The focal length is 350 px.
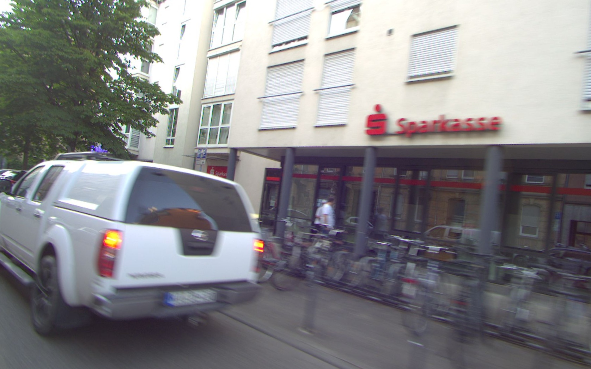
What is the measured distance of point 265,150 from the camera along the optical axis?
13.2m

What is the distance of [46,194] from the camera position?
407 cm

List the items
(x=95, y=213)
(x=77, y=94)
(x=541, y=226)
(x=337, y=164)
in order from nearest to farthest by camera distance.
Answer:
(x=95, y=213) → (x=541, y=226) → (x=337, y=164) → (x=77, y=94)

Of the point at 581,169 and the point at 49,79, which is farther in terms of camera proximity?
the point at 49,79

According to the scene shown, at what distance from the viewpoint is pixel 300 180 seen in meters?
15.2

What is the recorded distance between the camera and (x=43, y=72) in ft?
51.7

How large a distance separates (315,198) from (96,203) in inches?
399

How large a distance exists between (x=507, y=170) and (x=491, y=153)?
1.73m

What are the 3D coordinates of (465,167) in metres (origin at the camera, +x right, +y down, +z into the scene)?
(4.78, -0.47, 9.61)

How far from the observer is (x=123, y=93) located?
16755 mm

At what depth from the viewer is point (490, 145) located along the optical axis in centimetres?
772

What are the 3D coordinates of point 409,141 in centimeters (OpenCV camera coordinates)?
(299, -108, 903)

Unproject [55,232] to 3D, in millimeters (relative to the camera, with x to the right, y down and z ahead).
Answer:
(-2407, 464, 3602)

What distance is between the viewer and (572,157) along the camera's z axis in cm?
784

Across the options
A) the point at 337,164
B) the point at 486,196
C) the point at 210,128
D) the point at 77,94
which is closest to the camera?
the point at 486,196

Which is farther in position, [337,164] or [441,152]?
[337,164]

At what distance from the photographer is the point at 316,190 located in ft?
43.0

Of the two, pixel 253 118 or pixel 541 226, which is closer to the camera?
pixel 541 226

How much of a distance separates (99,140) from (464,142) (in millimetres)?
14703

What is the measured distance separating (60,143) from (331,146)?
1806 cm

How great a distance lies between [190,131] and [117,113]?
5.97 metres

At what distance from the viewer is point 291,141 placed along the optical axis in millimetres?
11866

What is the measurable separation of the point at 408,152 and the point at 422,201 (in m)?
2.54
